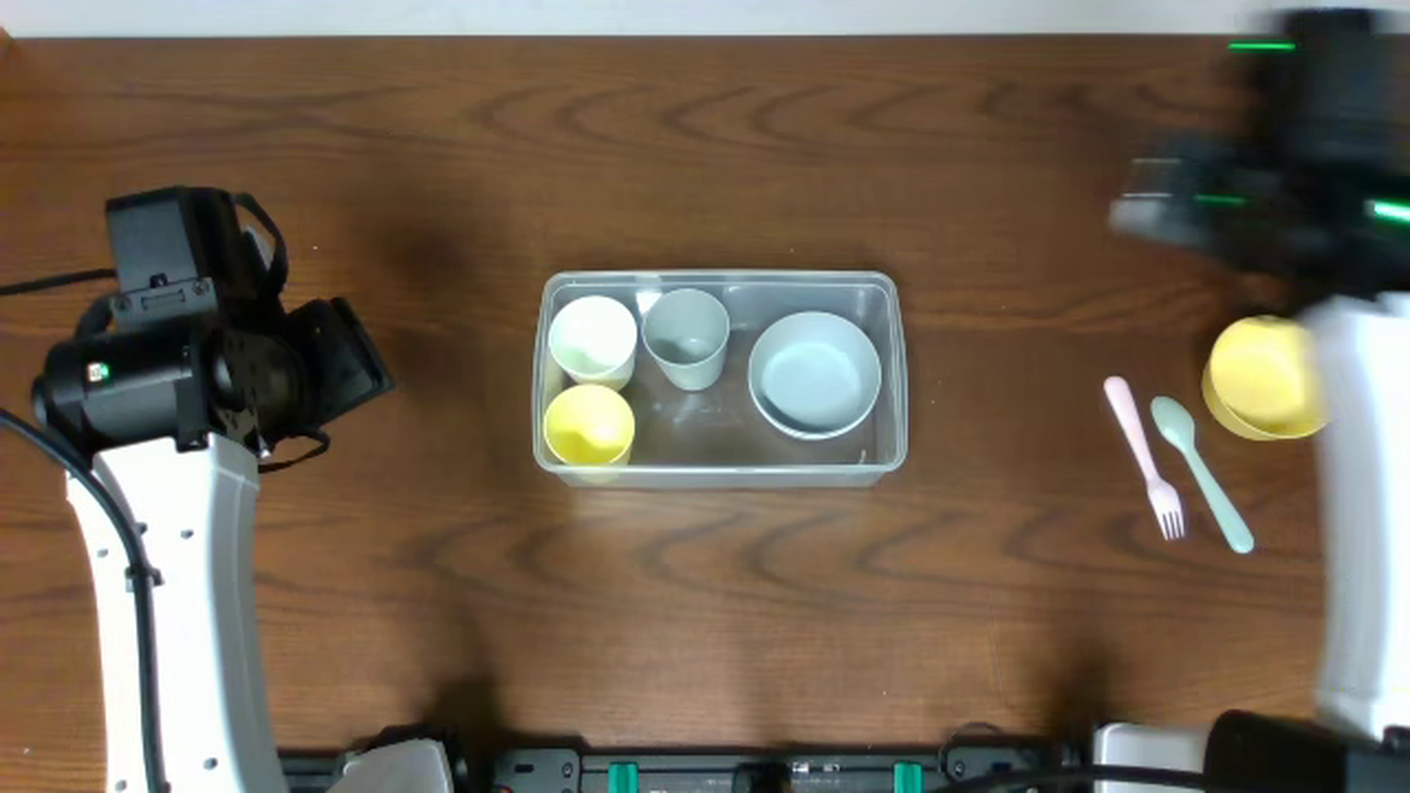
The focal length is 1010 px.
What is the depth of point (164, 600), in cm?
40.3
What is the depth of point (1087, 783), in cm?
69.3
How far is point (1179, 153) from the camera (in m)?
0.621
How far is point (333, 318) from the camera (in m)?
0.613
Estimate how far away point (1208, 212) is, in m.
0.606
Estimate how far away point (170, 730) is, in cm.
38.9
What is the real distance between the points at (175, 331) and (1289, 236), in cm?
49.5
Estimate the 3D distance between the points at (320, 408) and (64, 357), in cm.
18.6
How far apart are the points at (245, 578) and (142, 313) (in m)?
0.145
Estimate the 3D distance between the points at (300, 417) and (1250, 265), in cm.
57.8
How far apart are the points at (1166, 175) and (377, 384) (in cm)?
50.8
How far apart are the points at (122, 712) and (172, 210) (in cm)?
23.6
